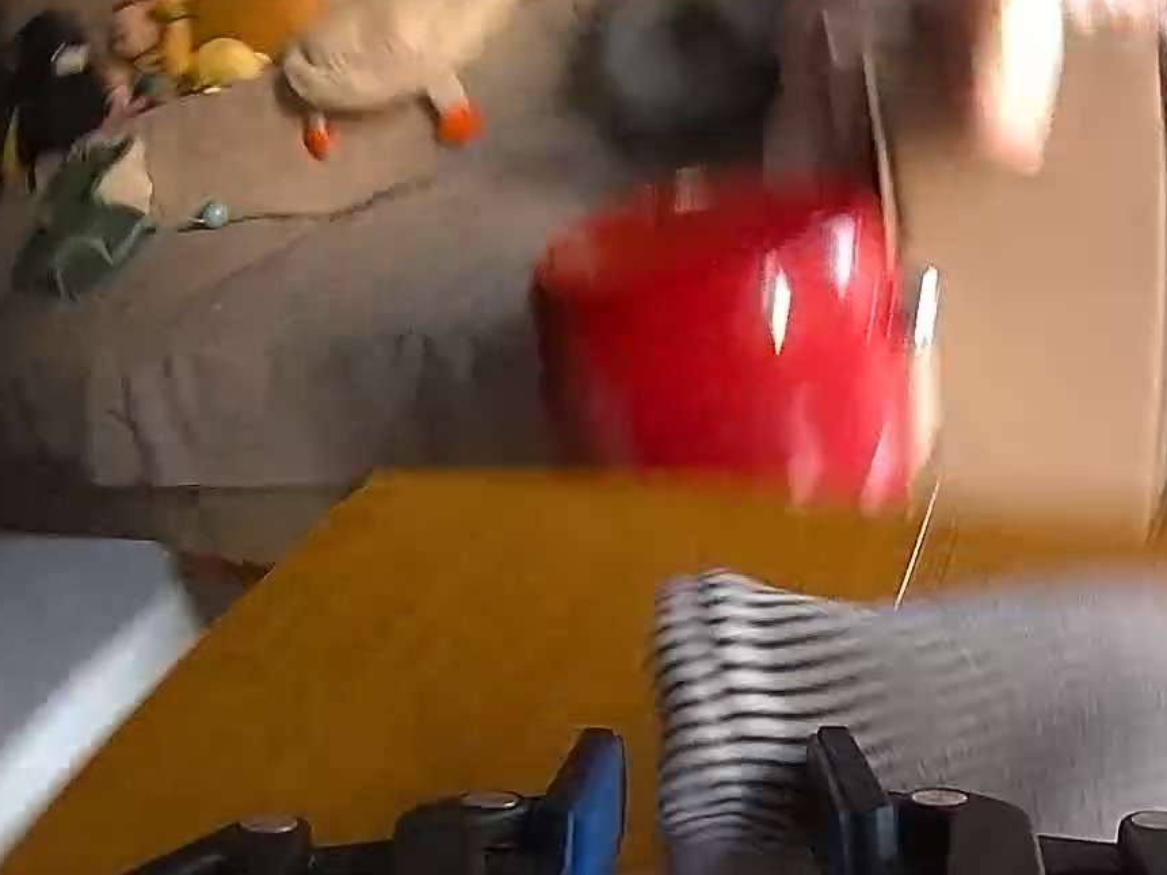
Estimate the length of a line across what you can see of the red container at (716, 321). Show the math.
Real size ≈ 23.0 cm
Edges: (540, 340), (906, 340)
Size in the image = 906 - 540 = 366 px
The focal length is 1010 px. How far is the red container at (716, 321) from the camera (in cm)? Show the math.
Distance from the camera = focal length × real size / size in the image = 1010 × 23.0 / 366 = 63.5 cm
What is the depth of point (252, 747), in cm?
31.5
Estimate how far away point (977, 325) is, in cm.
77.4
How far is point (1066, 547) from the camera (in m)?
0.334
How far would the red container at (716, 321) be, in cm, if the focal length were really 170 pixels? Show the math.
Distance from the camera = focal length × real size / size in the image = 170 × 23.0 / 366 = 10.7 cm
